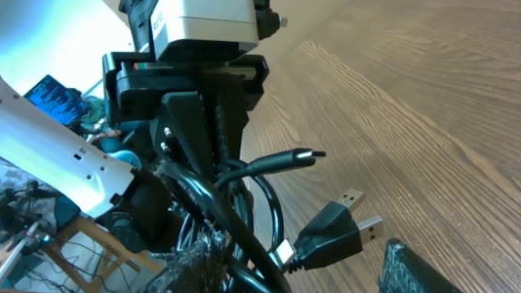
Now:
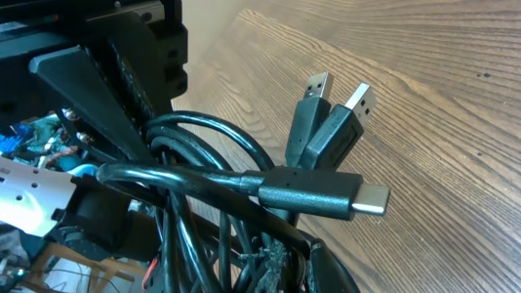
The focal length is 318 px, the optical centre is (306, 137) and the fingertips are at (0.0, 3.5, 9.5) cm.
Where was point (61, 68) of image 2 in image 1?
[182, 105]
